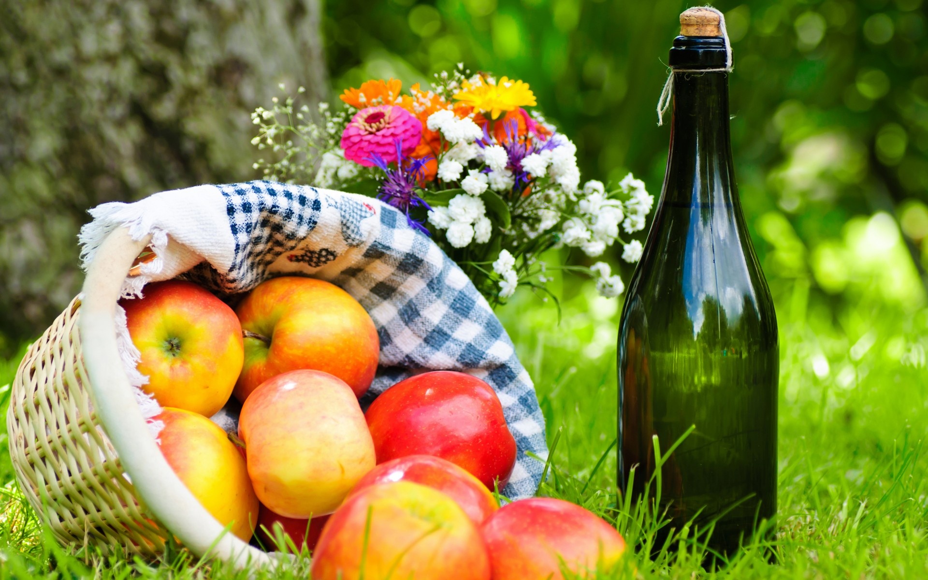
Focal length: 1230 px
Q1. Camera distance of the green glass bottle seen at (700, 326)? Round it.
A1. 27 inches

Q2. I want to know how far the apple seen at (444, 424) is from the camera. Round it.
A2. 27 inches

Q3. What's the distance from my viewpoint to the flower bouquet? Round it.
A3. 30 inches

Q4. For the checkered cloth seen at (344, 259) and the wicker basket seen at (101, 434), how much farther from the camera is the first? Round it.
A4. 5 inches

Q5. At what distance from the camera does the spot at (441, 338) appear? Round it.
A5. 30 inches

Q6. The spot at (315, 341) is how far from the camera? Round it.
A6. 28 inches

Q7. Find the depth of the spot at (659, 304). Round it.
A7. 27 inches

